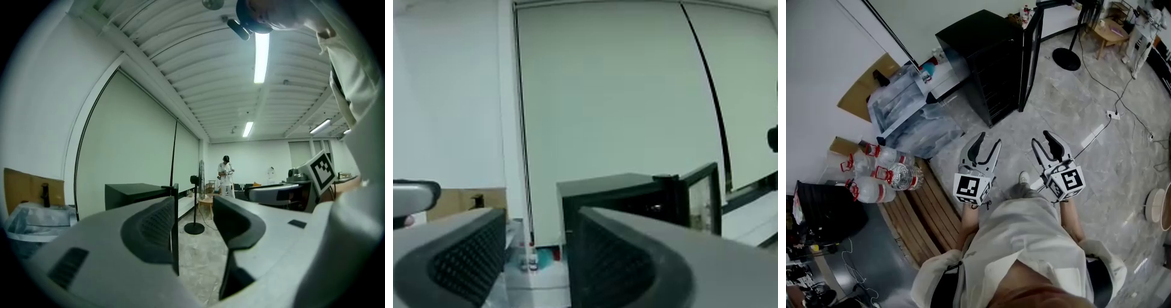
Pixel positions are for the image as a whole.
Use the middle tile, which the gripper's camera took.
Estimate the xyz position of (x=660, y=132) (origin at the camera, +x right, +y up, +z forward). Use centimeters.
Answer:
(60.2, 15.4, 155.1)

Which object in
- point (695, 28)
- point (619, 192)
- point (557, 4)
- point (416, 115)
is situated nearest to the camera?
point (619, 192)

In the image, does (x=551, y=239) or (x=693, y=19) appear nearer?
(x=551, y=239)

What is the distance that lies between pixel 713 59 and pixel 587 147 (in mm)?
1515

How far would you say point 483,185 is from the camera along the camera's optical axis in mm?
1157

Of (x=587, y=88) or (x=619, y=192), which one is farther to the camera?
(x=587, y=88)

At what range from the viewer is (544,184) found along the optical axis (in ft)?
4.625

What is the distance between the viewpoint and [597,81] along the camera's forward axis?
146.9 cm

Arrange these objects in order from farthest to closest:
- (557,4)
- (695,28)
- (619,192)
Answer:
1. (695,28)
2. (557,4)
3. (619,192)

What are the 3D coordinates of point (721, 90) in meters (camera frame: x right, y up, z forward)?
(1.300, 0.527, 1.649)

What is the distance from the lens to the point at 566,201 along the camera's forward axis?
1.951 ft

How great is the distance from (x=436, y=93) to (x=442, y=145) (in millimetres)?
410

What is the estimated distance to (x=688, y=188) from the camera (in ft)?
2.072

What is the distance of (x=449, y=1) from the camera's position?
3.545 ft

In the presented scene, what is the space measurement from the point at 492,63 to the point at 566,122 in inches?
27.99

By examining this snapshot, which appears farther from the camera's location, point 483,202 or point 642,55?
point 642,55

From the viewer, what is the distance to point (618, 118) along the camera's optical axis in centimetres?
149.3

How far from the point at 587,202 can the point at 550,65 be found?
119.4 centimetres

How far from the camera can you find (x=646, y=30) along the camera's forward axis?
154.6 centimetres

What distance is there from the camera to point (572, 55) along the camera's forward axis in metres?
1.436

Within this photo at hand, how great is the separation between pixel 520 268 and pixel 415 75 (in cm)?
158.3

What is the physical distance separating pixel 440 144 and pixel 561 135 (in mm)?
892

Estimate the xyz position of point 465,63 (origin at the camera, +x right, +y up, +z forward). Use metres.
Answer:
(-0.872, 0.648, 1.129)
